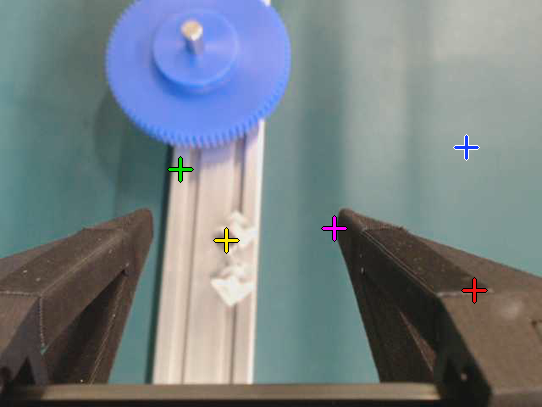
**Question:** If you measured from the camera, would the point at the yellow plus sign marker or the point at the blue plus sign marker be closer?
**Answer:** the point at the yellow plus sign marker

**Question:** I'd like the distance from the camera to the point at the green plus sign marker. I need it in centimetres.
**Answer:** 35.8 centimeters

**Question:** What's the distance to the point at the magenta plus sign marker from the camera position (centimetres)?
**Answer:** 37.1 centimeters

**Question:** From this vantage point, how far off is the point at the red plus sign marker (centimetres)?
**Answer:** 9.5 centimeters

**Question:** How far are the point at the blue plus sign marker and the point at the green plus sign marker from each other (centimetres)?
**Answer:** 20.3 centimeters

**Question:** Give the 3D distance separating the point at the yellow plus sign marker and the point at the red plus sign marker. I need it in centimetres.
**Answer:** 24.6 centimeters

